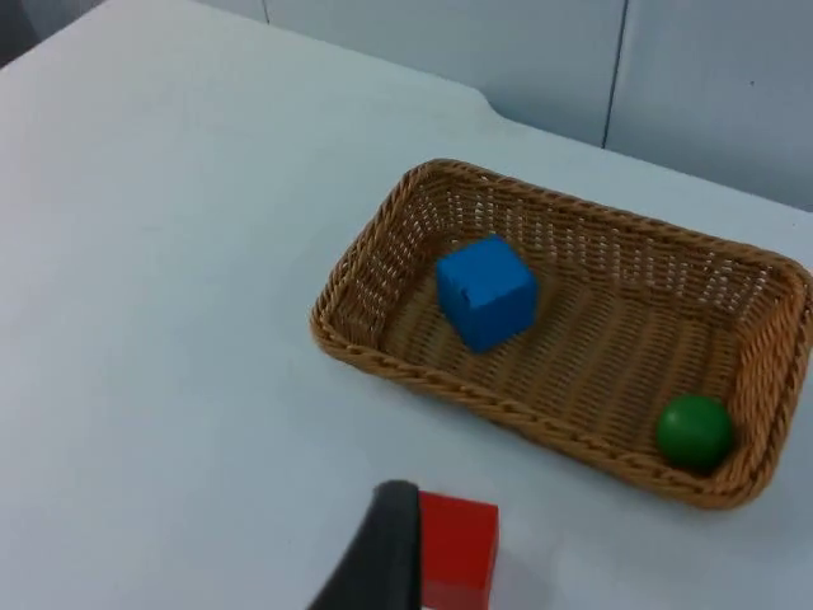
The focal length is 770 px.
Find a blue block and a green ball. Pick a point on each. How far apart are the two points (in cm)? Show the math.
Blue block: pixel (487, 286), depth ≈ 50.5 cm
Green ball: pixel (695, 426), depth ≈ 44.7 cm
Difference in the image plane ≈ 14.0 cm
Depth difference = 50.5 − 44.7 = 5.8 cm
Distance = √(difference in the image plane² + depth difference²) = √(14.0² + 5.8²) = 15.2 cm
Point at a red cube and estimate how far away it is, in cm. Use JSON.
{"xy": [461, 533], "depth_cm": 41.6}
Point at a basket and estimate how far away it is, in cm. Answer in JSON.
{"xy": [658, 311], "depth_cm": 55.2}
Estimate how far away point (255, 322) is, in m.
0.596
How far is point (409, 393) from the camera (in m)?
0.540
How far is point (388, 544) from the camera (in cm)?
9.3
